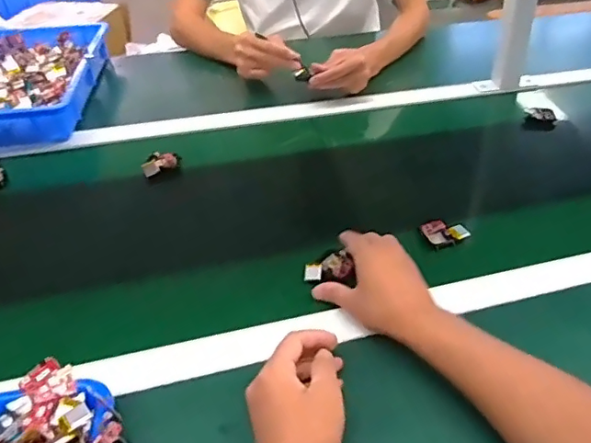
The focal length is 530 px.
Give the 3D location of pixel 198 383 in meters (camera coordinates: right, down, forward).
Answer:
(-0.083, 0.144, 0.512)

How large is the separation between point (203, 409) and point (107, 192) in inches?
16.79

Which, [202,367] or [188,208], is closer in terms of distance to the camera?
[202,367]

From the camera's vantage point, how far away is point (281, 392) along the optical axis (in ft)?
1.380

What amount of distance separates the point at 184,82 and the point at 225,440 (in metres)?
0.672

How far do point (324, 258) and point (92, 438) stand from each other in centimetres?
27.7

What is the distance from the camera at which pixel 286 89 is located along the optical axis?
962 millimetres

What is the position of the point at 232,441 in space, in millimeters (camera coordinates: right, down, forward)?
(-49, 183, 480)

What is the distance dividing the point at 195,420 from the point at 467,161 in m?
0.745

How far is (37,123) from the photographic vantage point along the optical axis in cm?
80.2

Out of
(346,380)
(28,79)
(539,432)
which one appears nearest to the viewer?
(539,432)

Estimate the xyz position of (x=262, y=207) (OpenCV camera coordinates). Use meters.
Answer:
(-0.051, -0.026, 0.900)

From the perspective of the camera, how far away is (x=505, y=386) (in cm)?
42.3

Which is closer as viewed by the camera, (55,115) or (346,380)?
(346,380)

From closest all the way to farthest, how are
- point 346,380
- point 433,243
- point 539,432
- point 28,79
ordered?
point 539,432
point 346,380
point 433,243
point 28,79

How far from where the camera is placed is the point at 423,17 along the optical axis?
1.012m

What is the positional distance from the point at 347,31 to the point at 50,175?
2.176ft

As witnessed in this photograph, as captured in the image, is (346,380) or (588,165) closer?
(346,380)

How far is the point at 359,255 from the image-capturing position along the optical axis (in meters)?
0.541

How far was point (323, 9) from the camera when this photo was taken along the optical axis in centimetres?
107.9

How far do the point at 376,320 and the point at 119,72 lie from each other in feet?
2.541

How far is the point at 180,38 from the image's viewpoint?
107.2 centimetres

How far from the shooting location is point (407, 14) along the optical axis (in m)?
1.020
